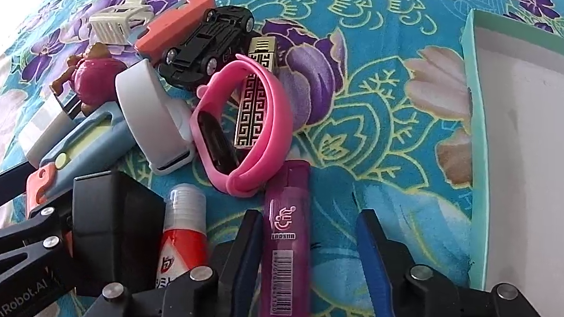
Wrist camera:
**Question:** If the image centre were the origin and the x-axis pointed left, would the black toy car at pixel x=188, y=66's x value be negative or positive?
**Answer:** positive

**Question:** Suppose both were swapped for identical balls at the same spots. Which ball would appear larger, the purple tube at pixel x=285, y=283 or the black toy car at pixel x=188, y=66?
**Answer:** the purple tube

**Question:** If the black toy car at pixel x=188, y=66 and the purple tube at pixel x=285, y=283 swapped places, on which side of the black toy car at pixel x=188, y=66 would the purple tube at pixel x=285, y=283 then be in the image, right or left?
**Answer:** left

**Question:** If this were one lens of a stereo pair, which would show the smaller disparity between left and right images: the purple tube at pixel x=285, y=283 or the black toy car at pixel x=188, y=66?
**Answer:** the black toy car

